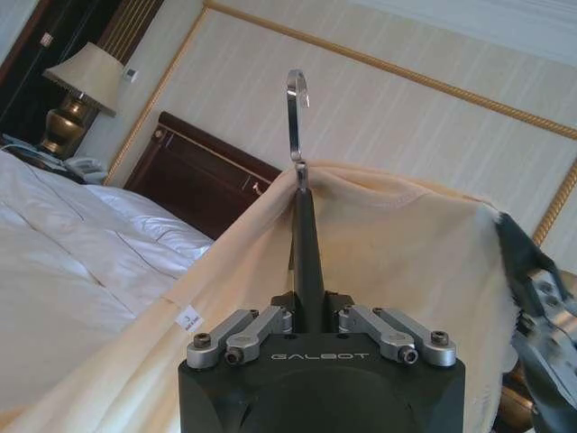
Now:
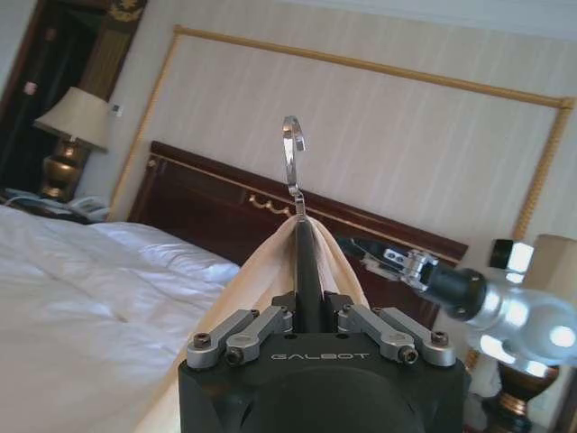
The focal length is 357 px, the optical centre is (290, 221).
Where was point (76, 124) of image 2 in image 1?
[87, 80]
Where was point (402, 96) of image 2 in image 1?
[426, 107]
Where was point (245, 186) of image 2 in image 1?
[250, 172]
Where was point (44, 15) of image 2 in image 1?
out of view
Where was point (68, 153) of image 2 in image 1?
[75, 110]
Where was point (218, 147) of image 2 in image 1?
[229, 128]
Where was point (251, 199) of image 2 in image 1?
[255, 187]
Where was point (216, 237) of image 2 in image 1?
[212, 220]
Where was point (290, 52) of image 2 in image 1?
[318, 44]
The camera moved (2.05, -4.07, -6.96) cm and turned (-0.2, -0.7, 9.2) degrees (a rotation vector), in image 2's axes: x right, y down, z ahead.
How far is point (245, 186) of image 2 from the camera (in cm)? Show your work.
Match in image 1: (250, 172)
Lens distortion: small
Corrected for the turn = (250, 172) rotated by (0.2, 0.7, -9.2) degrees = (247, 177)
Shift in y = 177 - 186 = -9 px, too small to triangulate
Depth by eye ≈ 205.7 cm
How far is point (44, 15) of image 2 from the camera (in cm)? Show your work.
Match in image 1: out of view, so can't triangulate
Depth by eye ≈ 297.9 cm
